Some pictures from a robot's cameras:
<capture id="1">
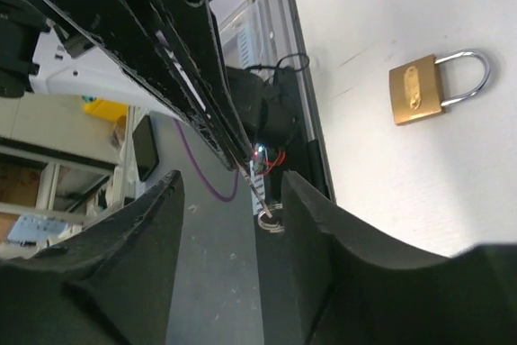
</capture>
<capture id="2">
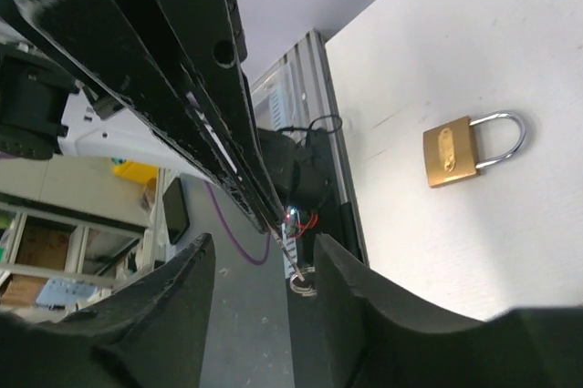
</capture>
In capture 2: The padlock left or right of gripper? right
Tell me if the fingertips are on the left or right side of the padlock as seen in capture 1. left
